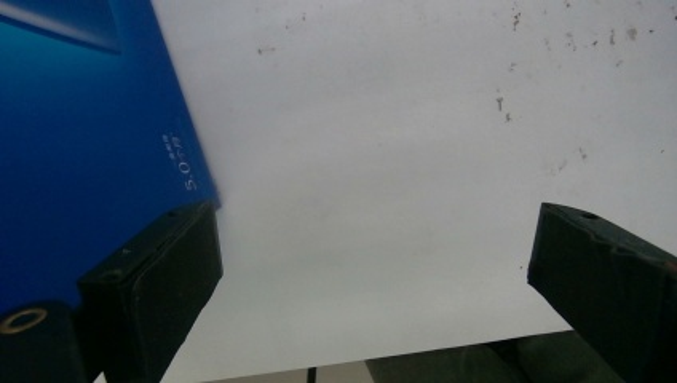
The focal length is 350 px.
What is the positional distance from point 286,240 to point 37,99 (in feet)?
0.492

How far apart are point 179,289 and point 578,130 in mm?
226

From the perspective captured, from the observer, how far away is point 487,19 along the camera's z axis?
19.2cm

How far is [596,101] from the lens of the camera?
199mm

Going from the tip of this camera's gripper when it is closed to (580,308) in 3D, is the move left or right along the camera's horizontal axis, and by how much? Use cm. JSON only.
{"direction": "right", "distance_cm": 4.3}

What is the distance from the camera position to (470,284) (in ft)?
0.765

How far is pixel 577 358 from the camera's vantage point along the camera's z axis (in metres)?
0.378

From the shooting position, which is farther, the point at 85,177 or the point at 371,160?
the point at 371,160

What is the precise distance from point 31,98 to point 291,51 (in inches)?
5.02

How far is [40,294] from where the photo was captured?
0.103 m

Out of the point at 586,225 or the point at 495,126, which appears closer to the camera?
the point at 586,225

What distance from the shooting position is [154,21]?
0.653 feet

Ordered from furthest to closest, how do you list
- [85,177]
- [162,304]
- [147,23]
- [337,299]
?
1. [337,299]
2. [147,23]
3. [85,177]
4. [162,304]

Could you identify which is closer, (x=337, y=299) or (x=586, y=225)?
(x=586, y=225)

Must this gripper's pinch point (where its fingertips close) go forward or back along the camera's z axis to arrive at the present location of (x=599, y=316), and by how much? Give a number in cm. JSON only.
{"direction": "back", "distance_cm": 4.4}

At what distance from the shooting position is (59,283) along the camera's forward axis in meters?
0.109

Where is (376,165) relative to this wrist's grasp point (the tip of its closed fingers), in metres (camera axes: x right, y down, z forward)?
(0.014, -0.024, 0.104)

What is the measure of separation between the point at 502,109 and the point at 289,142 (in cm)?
12.9

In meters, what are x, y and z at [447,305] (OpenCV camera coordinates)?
(0.075, 0.078, 0.238)

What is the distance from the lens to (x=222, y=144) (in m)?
0.221

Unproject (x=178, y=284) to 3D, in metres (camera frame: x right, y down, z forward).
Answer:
(-0.035, 0.020, 0.075)

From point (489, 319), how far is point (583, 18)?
0.193 m

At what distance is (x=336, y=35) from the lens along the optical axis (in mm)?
200

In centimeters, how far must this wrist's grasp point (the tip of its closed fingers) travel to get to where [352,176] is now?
10.8

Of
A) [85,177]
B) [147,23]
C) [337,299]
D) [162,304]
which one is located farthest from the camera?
[337,299]

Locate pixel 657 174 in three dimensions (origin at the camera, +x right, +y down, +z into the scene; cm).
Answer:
(19.1, -1.0, 20.7)

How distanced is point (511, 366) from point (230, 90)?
0.440 meters
